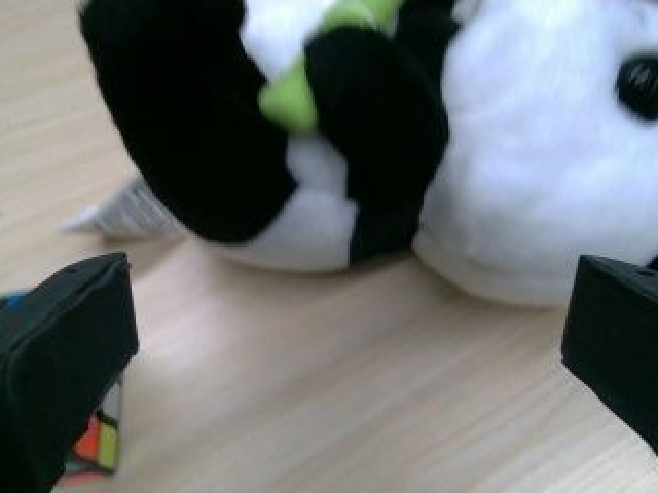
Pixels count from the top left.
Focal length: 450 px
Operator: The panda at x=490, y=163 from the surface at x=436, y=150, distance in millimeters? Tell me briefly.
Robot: 17 mm or so.
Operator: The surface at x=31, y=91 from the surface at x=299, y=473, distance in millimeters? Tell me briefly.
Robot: 305 mm or so.
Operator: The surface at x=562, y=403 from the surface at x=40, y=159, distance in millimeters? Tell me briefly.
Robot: 309 mm or so.
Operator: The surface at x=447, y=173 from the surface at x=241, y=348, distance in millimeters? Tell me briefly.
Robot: 118 mm or so.
